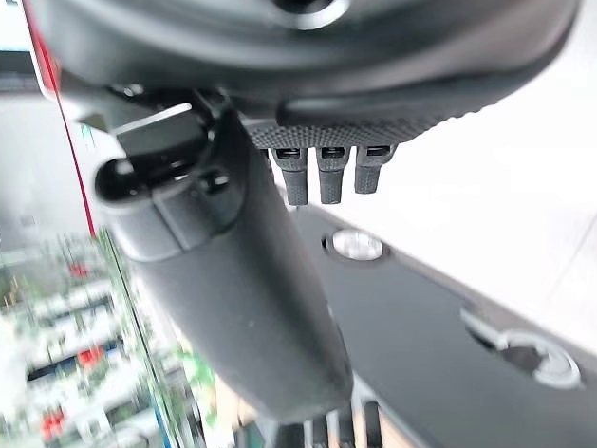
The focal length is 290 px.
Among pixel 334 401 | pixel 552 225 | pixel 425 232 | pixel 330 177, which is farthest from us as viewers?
pixel 425 232

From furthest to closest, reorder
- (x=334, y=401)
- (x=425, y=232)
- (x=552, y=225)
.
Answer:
(x=425, y=232)
(x=552, y=225)
(x=334, y=401)

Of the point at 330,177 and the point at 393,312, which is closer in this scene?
the point at 330,177

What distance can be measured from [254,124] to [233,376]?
6.4 centimetres

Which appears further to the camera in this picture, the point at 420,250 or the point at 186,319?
the point at 420,250

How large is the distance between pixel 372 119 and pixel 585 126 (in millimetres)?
582

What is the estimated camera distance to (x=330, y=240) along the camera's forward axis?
929mm

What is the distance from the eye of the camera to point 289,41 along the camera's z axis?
42 mm

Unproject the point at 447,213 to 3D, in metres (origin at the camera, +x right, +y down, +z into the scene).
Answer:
(0.331, -0.025, 0.637)

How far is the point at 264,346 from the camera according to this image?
7.0 cm

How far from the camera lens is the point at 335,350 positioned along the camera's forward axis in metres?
0.09

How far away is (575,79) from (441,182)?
10.24 inches

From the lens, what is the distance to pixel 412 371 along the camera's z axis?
0.50 m

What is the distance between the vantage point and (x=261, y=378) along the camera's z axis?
7.6 centimetres

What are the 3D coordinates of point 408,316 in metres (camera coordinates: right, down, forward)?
(0.242, 0.203, 0.623)

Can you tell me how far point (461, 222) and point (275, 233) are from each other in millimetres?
660

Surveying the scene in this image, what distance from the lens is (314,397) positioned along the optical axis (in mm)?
86

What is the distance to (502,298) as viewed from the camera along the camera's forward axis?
1.918ft

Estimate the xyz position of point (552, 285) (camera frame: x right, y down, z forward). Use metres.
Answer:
(0.460, 0.111, 0.512)

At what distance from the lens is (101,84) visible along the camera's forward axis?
4.7cm

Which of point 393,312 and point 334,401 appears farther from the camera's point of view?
point 393,312

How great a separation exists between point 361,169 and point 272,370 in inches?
4.05

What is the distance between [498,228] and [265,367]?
636 mm
